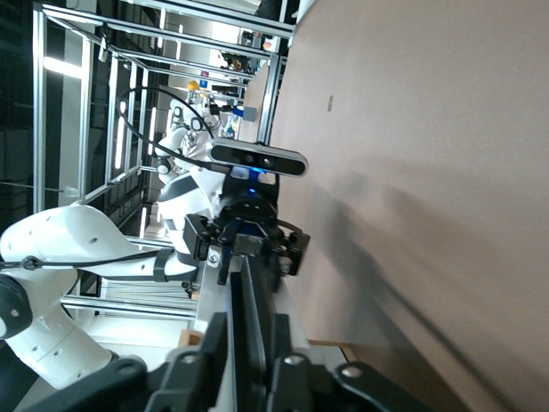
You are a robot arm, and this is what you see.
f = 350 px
**Question:** depth check: pixel (376, 194) beyond pixel (152, 376)?
**Answer:** yes

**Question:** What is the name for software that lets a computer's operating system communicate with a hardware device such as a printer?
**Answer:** A device driver

**Question:** Can you tell if pixel (258, 319) is closer to the camera than the spot near (249, 288)?
**Answer:** yes

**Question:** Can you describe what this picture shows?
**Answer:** A sideways view from a robot's wrist shows a black gripper in front, white robot arms and a metal frame on the left, and a plain brownish surface filling the right side.

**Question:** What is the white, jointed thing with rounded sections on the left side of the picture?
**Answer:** A robot arm

**Question:** Which object, pixel (427, 145) or pixel (515, 105), has more distance to the camera?
**Answer:** pixel (427, 145)

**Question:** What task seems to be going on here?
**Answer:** Unclear; the gripper isn't visibly holding anything

